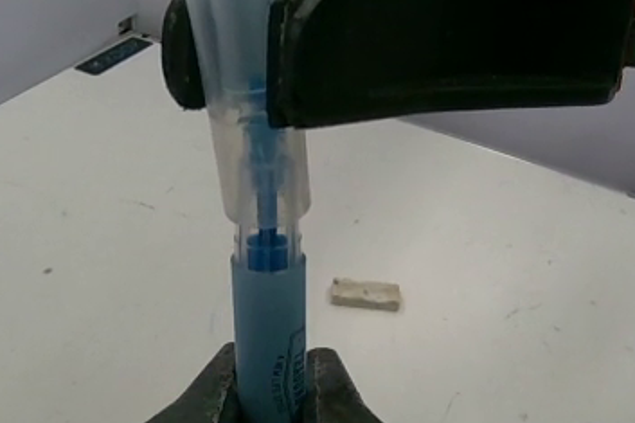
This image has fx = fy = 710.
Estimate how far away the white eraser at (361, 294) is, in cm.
55.8
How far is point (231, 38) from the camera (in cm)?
8.6
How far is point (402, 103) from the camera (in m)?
0.10
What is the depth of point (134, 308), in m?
0.54
